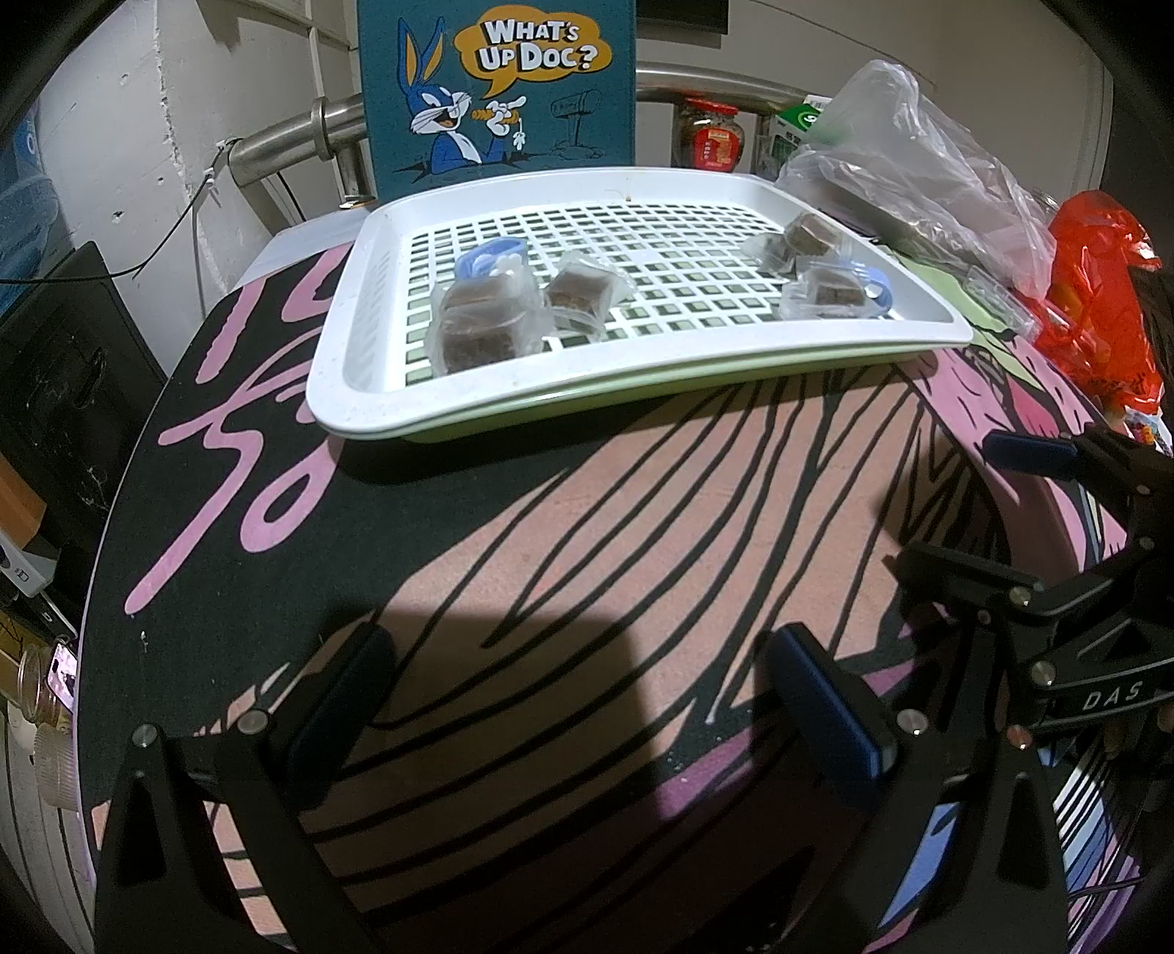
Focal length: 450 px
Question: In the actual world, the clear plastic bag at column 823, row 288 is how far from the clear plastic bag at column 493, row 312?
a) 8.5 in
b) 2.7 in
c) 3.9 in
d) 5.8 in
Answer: d) 5.8 in

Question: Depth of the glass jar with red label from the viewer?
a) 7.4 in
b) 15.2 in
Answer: b) 15.2 in

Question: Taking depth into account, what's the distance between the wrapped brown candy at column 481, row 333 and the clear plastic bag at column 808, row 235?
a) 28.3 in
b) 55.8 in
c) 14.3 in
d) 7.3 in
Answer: d) 7.3 in

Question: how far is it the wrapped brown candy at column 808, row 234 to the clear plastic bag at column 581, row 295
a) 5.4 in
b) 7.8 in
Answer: a) 5.4 in

